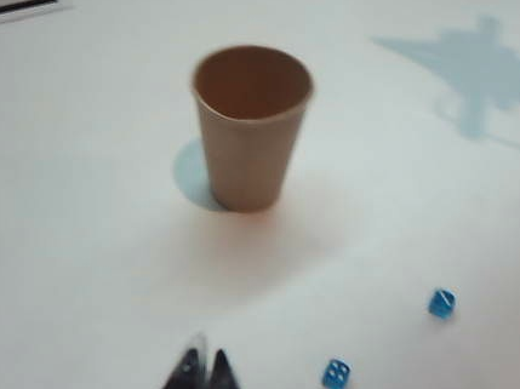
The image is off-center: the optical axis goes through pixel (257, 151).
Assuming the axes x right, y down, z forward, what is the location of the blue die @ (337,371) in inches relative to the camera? (1.6, 4.5, 11.4)
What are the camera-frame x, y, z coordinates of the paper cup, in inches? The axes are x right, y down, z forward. (-0.2, -1.6, 14.3)
